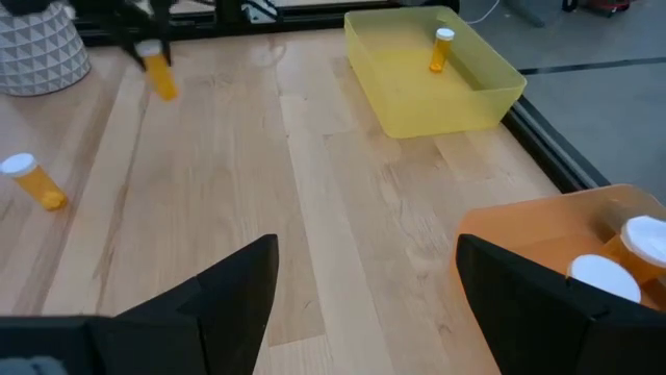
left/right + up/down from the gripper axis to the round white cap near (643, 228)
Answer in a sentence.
The sideways and vertical offset from the gripper's axis to the round white cap near (643, 228) is 0.244 metres to the right and 0.071 metres down.
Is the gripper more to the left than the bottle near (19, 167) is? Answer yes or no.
no
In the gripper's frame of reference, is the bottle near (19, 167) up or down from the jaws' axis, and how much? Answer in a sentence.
In the gripper frame, the vertical correction needed to align with the bottle near (19, 167) is 0.035 metres down.
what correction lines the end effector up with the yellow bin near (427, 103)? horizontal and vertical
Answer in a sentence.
Go 0.100 metres to the right and 0.010 metres up.
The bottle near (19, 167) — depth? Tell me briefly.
Depth: 0.314 metres.
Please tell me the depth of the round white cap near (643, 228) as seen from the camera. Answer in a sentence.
The depth is 0.275 metres.
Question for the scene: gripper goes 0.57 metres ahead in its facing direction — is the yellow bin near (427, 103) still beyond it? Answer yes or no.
no
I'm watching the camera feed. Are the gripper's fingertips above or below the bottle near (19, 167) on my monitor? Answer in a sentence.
In the photo, the gripper's fingertips are below the bottle near (19, 167).
